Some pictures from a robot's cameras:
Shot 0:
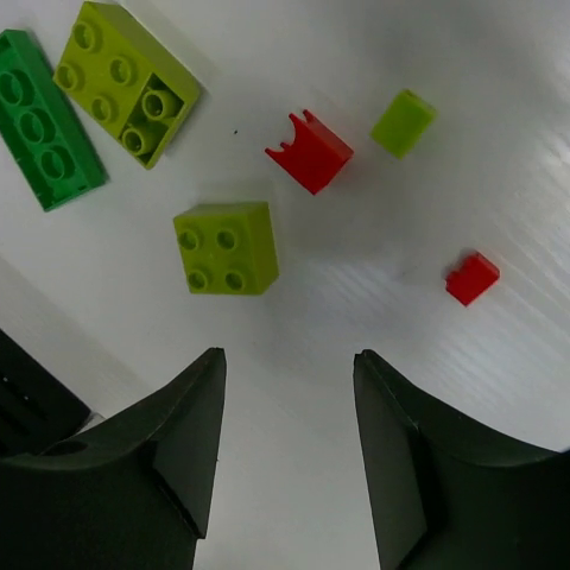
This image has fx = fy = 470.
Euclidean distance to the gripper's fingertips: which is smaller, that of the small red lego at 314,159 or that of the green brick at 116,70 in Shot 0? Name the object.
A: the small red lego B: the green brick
A
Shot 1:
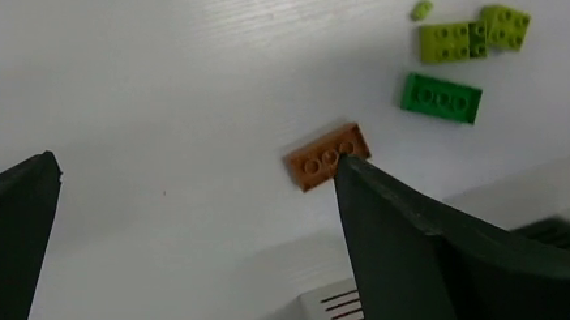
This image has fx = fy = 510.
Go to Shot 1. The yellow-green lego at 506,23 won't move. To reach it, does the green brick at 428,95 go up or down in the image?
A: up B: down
A
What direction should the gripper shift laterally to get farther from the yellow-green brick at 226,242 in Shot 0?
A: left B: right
B
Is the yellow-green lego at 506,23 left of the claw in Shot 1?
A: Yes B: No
B
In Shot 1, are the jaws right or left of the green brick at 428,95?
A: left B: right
A
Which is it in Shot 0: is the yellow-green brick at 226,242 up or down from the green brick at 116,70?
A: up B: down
B
